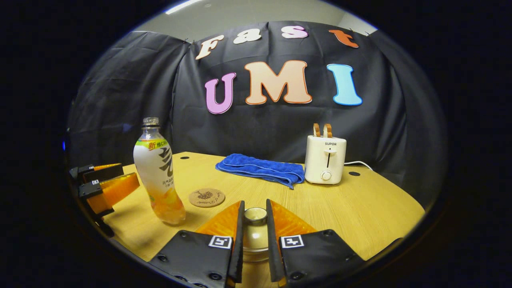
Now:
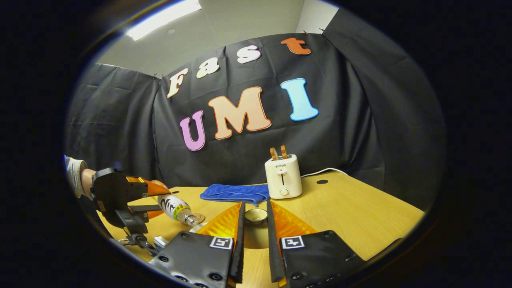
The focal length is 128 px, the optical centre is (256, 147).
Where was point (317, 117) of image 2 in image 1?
[359, 106]
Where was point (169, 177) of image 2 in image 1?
[179, 139]
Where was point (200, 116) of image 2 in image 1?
[232, 78]
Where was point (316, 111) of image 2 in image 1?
[360, 100]
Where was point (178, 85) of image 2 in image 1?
[210, 49]
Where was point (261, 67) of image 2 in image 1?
[308, 45]
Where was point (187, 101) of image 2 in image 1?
[218, 63]
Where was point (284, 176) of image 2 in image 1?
[331, 156]
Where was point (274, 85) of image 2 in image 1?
[320, 64]
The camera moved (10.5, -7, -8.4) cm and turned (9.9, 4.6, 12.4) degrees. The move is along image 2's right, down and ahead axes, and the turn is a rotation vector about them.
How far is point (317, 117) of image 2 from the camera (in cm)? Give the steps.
In image 1: (359, 106)
Lens distortion: too large to triangulate
Depth ≈ 64.7 cm
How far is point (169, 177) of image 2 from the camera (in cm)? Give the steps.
In image 1: (179, 139)
Lens distortion: too large to triangulate
Depth ≈ 97.2 cm
